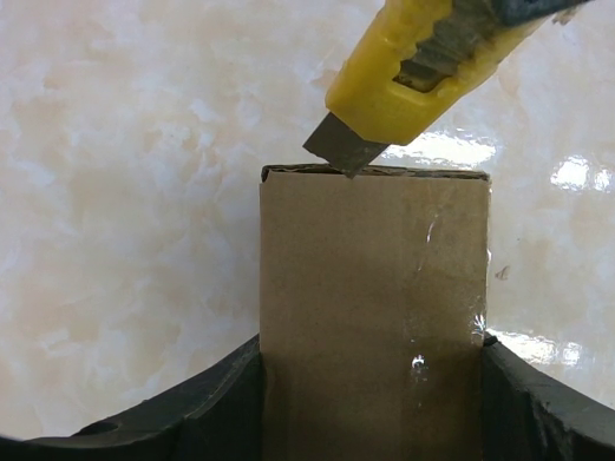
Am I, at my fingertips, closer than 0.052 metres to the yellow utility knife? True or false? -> false
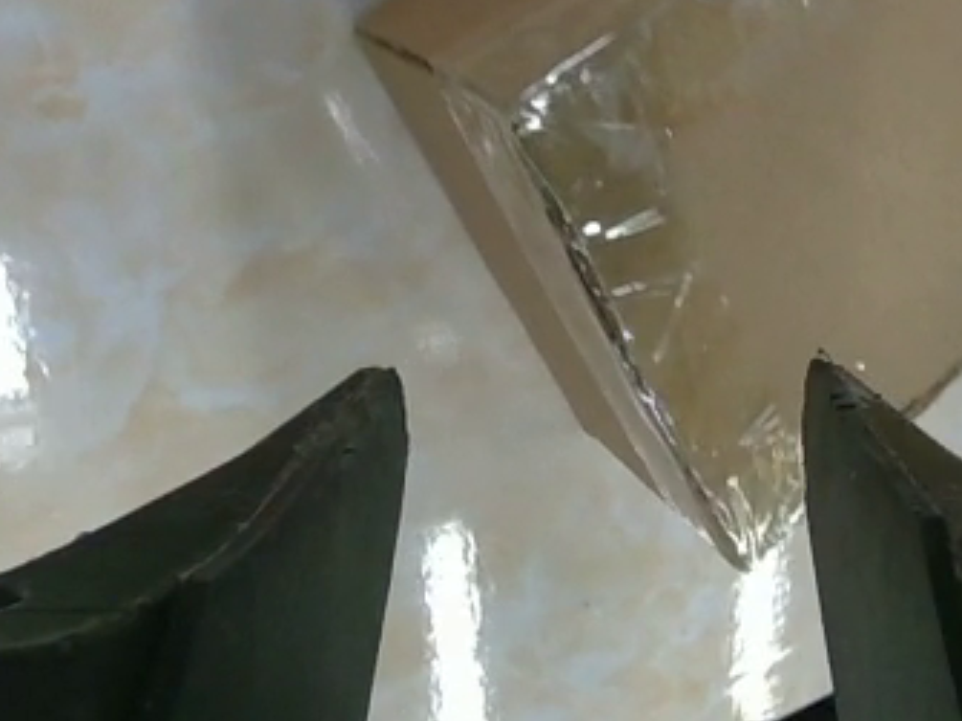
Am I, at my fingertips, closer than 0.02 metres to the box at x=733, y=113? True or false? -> false
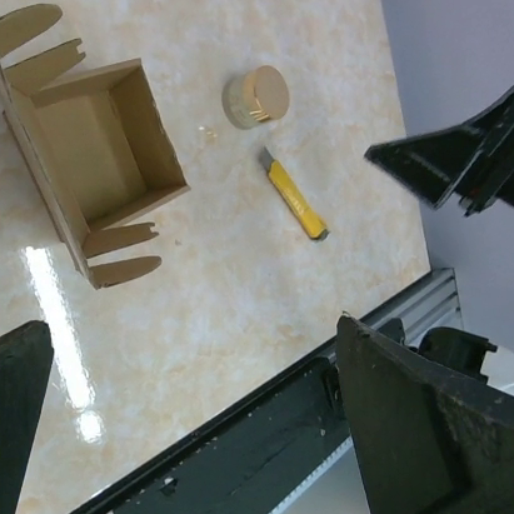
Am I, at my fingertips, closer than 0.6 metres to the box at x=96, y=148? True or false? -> true
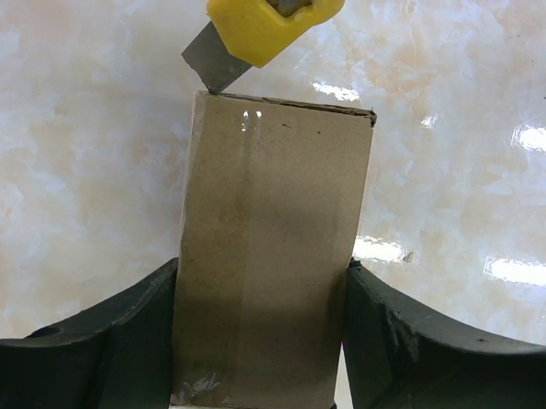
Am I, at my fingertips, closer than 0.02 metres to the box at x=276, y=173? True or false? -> false
